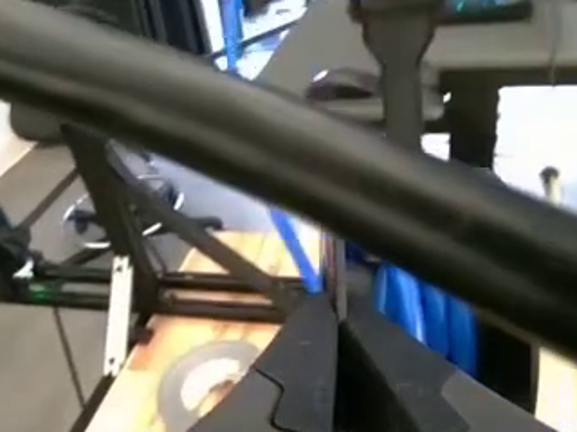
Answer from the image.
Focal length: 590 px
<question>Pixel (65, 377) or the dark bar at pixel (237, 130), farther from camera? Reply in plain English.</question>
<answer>Pixel (65, 377) is more distant.</answer>
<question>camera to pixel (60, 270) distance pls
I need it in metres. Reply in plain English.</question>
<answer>Approximately 0.922 m.</answer>
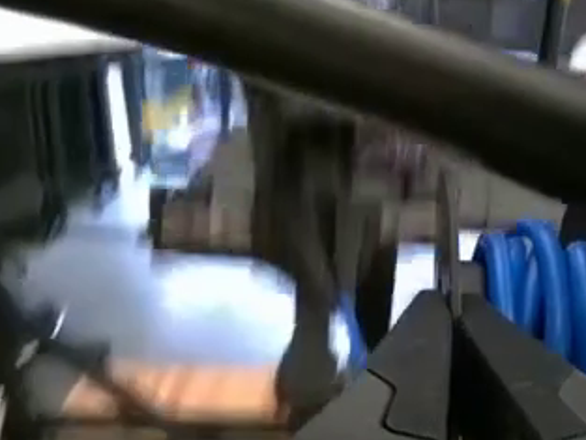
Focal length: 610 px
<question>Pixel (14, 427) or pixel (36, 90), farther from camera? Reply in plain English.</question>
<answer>Pixel (36, 90) is more distant.</answer>
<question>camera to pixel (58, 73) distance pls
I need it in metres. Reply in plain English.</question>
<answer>Approximately 2.977 m.</answer>
